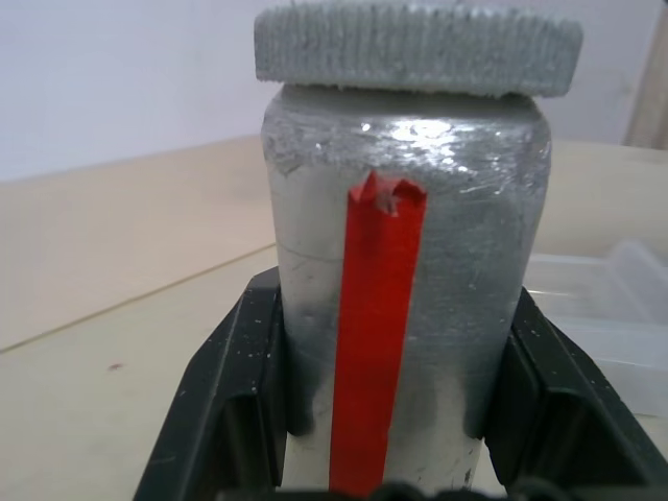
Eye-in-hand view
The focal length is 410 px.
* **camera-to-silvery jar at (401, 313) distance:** 0.06 m.
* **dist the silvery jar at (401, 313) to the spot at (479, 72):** 0.03 m.
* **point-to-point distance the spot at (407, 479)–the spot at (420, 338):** 0.03 m.
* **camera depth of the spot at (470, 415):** 0.07 m.
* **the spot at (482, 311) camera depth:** 0.06 m.
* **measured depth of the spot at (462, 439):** 0.07 m.
